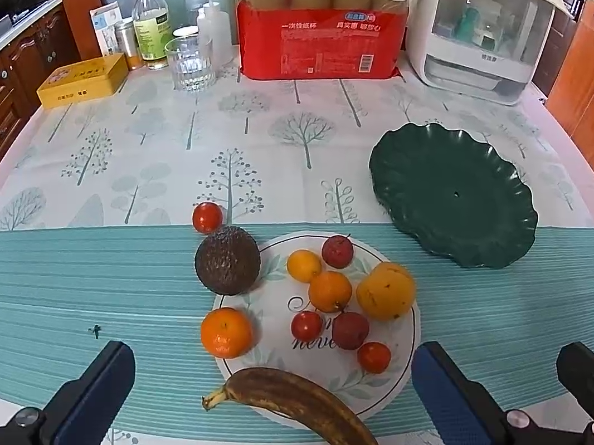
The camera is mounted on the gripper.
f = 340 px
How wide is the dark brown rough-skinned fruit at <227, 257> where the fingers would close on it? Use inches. 2.4 in
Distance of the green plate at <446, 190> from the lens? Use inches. 15.8 in
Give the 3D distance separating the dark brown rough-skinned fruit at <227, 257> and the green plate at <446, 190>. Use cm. 29.8 cm
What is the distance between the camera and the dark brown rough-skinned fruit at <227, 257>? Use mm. 301 mm
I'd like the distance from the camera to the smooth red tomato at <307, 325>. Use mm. 298 mm
